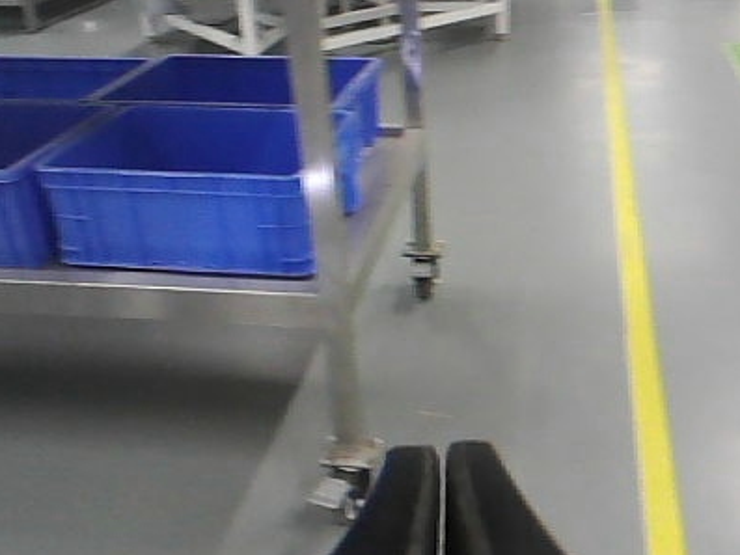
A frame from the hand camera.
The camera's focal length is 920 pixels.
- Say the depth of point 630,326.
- 196.8 centimetres
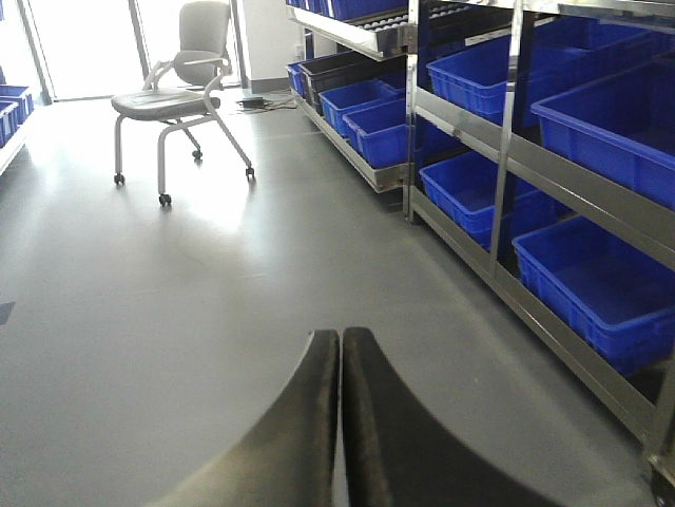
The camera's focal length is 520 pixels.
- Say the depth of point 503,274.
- 156.0 centimetres
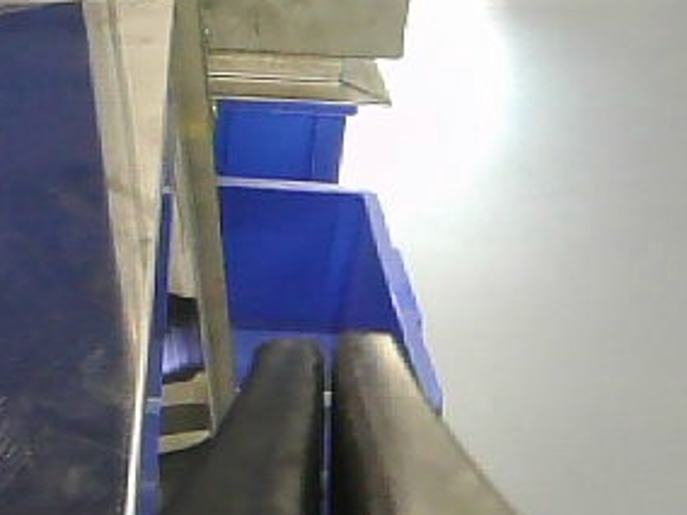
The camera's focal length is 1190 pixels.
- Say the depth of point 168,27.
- 61.4 centimetres
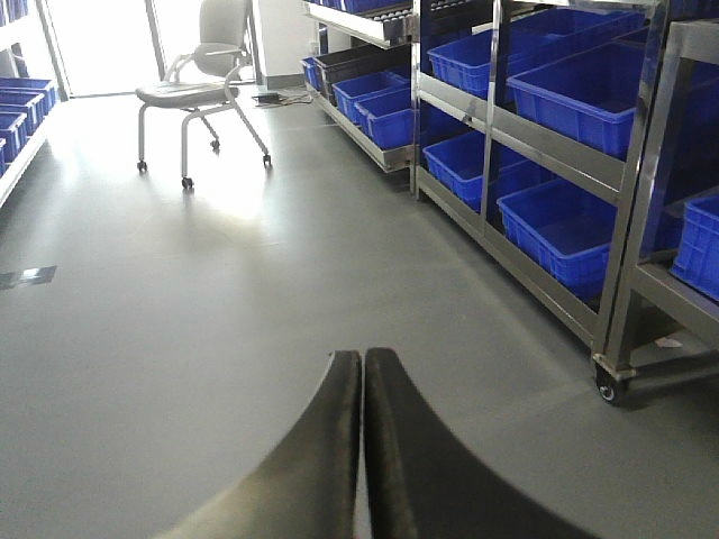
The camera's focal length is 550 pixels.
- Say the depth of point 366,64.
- 329.2 centimetres
